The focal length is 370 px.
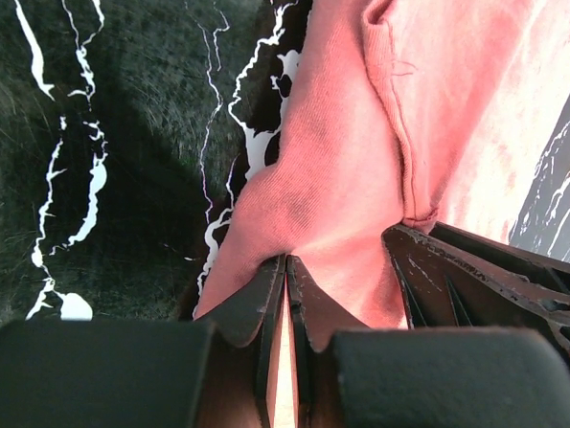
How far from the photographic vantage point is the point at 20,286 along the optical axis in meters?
0.102

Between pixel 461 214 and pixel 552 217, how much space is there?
0.180 m

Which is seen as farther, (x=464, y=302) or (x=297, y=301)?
(x=464, y=302)

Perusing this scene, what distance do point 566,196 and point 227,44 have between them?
13.88 inches

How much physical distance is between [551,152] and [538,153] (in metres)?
0.047

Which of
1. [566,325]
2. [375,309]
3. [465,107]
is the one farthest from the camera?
[375,309]

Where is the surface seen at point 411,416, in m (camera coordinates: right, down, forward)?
(0.011, 0.017, 0.031)

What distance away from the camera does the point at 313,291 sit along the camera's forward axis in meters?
0.102

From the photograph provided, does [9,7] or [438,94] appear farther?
[438,94]

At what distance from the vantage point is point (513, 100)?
206 mm

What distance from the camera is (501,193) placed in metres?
0.233

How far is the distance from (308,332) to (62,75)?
0.277 feet

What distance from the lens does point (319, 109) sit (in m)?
0.118

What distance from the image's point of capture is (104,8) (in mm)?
91

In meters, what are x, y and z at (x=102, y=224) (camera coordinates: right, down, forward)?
(-0.053, 0.003, 0.109)

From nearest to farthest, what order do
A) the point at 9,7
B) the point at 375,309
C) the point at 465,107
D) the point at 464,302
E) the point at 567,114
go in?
the point at 9,7 → the point at 464,302 → the point at 465,107 → the point at 375,309 → the point at 567,114

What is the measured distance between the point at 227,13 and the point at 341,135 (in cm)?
5.1

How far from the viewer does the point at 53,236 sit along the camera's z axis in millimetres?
102

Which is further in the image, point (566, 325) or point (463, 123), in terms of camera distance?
point (463, 123)

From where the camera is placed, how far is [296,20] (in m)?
0.122

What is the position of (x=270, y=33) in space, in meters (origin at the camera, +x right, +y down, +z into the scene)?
(-0.005, -0.057, 0.119)

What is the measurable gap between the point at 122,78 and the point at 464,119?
14.2 cm

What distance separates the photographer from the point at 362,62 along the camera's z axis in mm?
120
